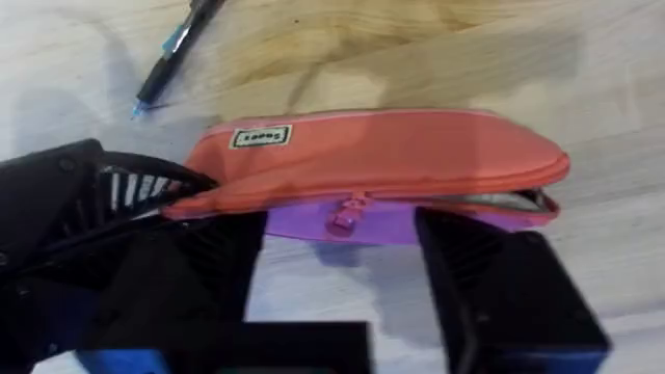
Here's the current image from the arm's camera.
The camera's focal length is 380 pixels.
nearest pick (point <174, 101>, point <224, 155>)	Point <224, 155>.
measured depth of the thin black stick pen near <171, 47>	26.5 cm.
foreground pick, point <132, 141> vs point <375, 204>	Point <375, 204>.
point-to-point distance point <375, 204>–the thin black stick pen near <171, 47>	18.4 cm.
point <591, 33> depth value	25.0 cm.
point <208, 22> depth from viewpoint	26.5 cm.
